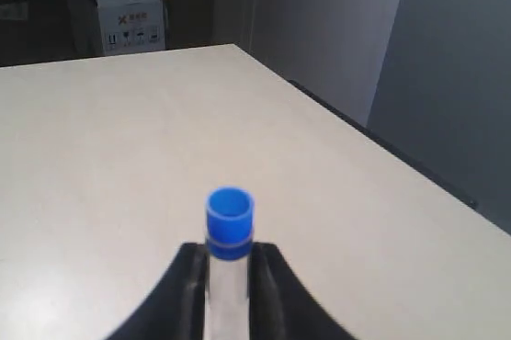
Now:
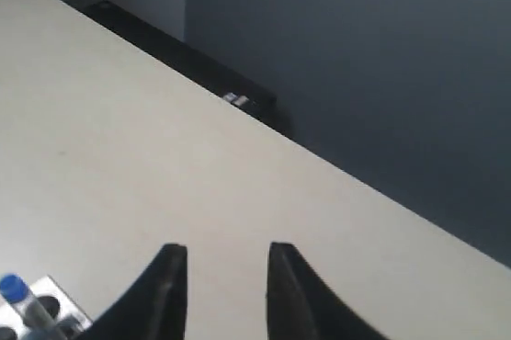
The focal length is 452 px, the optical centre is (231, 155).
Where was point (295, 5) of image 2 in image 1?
out of view
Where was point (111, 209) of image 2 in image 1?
hidden
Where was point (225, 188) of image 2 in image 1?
[440, 294]
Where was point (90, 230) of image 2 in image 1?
hidden
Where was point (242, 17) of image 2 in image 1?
[448, 112]
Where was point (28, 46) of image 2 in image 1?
[230, 98]
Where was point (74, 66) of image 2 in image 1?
[271, 122]
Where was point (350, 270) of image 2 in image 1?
out of view
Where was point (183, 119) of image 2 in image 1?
[385, 197]
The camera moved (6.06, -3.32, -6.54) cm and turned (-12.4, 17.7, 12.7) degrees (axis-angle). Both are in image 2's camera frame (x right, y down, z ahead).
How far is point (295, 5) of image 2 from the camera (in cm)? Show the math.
Same point in image 1: out of view, so can't triangulate
Depth ≈ 78.9 cm
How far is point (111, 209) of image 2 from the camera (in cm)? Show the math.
Same point in image 1: hidden, so can't triangulate
Depth ≈ 42.2 cm
